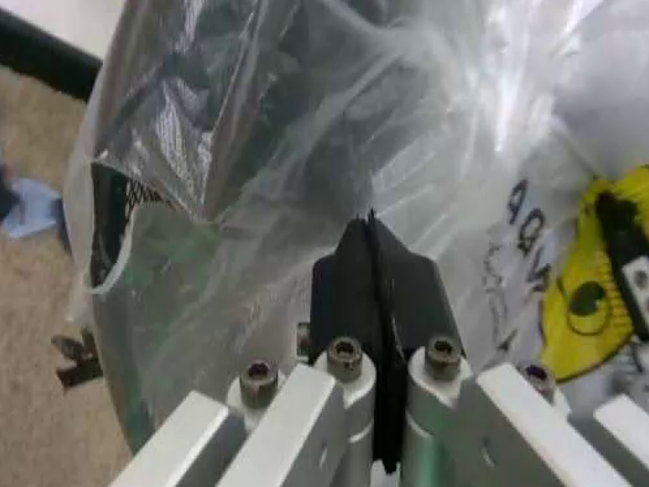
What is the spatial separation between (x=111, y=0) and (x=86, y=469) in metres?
0.316

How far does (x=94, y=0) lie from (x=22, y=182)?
0.472 ft

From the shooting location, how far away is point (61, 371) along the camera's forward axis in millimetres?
371

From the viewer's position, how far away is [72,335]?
15.20 inches

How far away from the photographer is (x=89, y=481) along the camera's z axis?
1.178 ft

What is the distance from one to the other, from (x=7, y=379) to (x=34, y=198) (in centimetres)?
12.8

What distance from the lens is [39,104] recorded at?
426mm

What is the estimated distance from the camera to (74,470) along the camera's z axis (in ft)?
1.162

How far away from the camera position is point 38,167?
0.409m

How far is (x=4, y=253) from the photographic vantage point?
14.54 inches

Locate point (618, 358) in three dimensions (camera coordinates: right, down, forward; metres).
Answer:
(0.132, 0.039, 0.186)

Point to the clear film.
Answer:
(306, 125)

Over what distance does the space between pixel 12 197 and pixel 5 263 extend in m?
0.048

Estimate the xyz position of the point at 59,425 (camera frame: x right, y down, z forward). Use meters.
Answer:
(-0.225, 0.116, 0.358)

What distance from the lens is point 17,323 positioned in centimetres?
36.0
